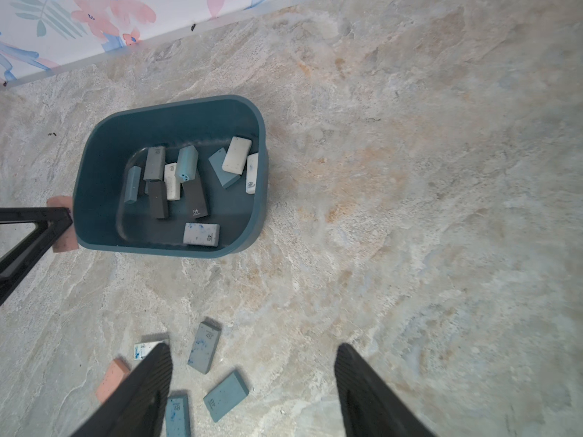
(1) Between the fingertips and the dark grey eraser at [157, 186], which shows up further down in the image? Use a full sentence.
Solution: In the image, the fingertips appear further down.
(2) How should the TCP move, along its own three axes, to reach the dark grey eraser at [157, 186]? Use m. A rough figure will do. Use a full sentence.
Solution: The fingertips will meet the dark grey eraser at [157, 186] after a gripper-frame move of 0.13 metres to the left, 0.02 metres down and 0.24 metres forward.
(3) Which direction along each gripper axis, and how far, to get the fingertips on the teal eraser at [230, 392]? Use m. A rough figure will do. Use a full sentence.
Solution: Measured from the fingertips in the gripper frame, the teal eraser at [230, 392] lies 0.03 metres to the left, 0.18 metres down and 0.09 metres forward.
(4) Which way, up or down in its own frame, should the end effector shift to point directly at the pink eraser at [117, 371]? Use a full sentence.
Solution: In the end effector's frame, the vertical direction toward the pink eraser at [117, 371] is down.
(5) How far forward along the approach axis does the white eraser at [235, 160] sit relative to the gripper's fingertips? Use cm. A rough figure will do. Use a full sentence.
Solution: The gripper's remaining advance to be level with the white eraser at [235, 160] is 23 centimetres.
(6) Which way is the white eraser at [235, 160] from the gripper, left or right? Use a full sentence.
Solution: To bring the tool in line with the white eraser at [235, 160], nudge it left.
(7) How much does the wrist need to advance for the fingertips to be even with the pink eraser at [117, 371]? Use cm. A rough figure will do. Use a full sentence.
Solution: Along the gripper's pointing direction, the pink eraser at [117, 371] lies ahead of the fingertips by 13 centimetres.
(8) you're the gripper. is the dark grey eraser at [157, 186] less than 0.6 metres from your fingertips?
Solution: Yep
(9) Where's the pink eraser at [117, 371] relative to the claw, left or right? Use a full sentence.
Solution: The pink eraser at [117, 371] is positioned to the gripper's left.
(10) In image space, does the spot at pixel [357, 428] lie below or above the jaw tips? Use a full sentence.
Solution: The spot at pixel [357, 428] appears below the jaw tips in the picture.
